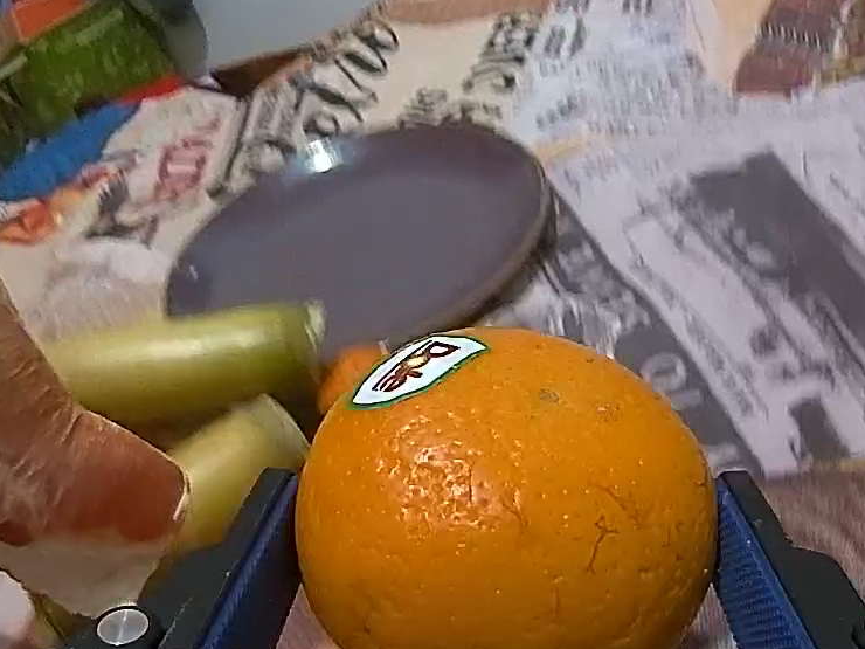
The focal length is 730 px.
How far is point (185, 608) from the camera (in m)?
0.077
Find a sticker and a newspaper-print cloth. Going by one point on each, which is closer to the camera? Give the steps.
Sticker: at (407, 372), depth ~ 10.3 cm
Newspaper-print cloth: at (810, 225), depth ~ 30.9 cm
Compare the depths: 10.3 < 30.9
Closer: sticker
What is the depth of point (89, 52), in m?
1.438
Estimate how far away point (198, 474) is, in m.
0.210
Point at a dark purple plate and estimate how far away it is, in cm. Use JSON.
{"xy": [401, 230], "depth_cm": 35.5}
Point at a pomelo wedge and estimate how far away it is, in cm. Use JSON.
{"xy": [63, 499], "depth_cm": 15.5}
